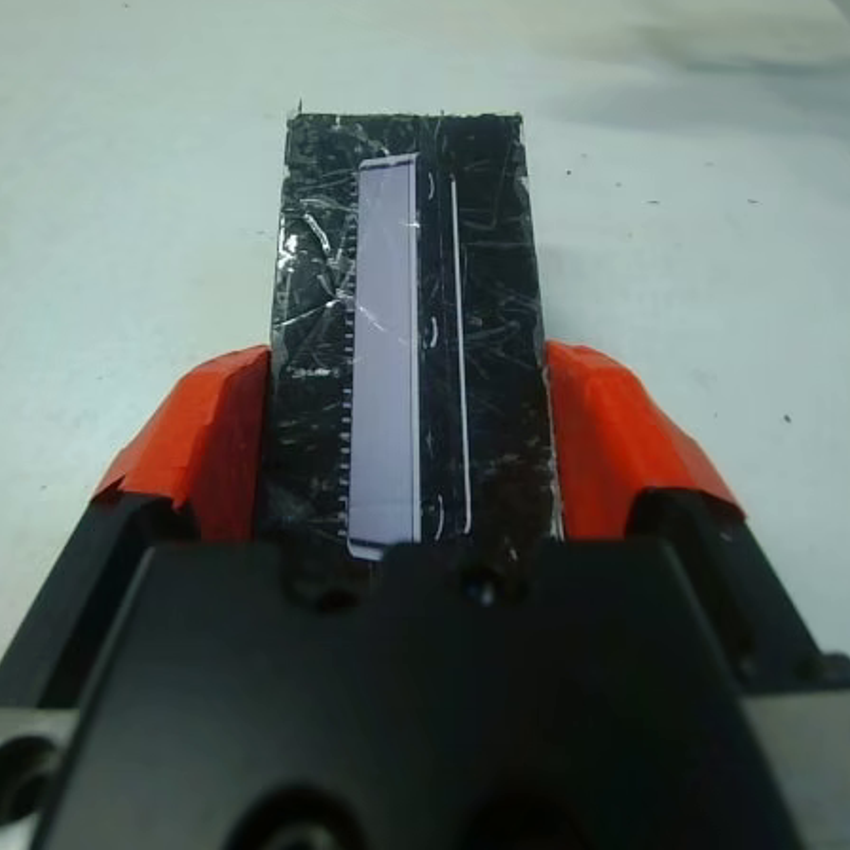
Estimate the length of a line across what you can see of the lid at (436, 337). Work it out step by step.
Actual span ≈ 5.8 cm
Edge pixels: (272, 337), (543, 337)
Span in the image = 543 − 272 = 271 px
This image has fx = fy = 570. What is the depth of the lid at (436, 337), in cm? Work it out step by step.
Distance from the camera = focal length × actual span / span in the image = 570 × 5.8 / 271 = 12.2 cm
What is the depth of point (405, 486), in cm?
10.9
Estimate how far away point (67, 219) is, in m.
0.18
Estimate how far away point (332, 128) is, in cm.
14.2
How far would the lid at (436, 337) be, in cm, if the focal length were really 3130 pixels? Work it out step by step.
Distance from the camera = focal length × actual span / span in the image = 3130 × 5.8 / 271 = 67.0 cm
